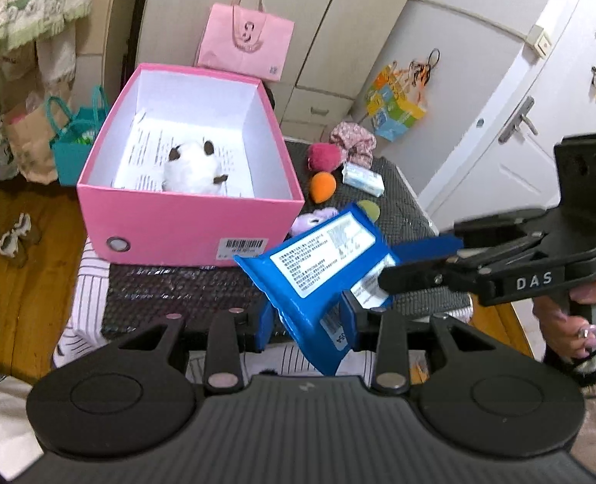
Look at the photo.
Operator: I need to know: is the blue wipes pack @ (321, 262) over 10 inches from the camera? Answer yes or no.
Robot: No
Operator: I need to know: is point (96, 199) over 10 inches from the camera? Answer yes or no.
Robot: No
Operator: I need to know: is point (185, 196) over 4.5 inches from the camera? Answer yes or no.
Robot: Yes
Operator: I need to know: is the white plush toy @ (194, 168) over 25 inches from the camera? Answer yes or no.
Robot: No
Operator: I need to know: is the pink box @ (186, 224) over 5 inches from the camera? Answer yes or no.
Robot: Yes
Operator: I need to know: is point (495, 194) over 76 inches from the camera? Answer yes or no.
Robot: No
